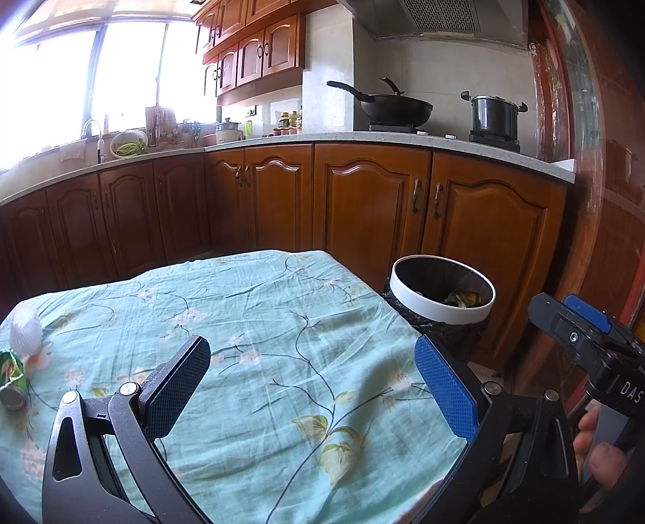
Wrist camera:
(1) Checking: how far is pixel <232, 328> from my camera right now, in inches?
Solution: approx. 12.6 in
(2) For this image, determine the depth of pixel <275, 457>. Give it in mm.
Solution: approx. 161 mm
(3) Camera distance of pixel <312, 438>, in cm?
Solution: approx. 18.0 cm
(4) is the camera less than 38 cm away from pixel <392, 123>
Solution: no
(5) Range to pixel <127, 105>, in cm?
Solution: approx. 125.4 cm
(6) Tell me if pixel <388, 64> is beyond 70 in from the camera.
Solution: no
